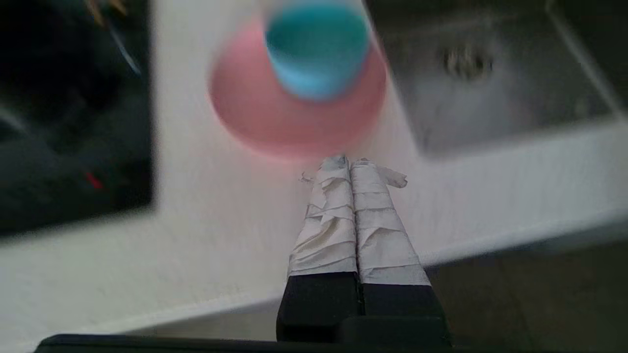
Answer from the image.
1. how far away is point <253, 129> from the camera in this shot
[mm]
338
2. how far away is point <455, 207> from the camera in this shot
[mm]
304
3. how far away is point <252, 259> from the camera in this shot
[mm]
288
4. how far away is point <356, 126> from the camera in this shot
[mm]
341
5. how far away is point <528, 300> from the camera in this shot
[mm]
995
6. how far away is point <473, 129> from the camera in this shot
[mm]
344
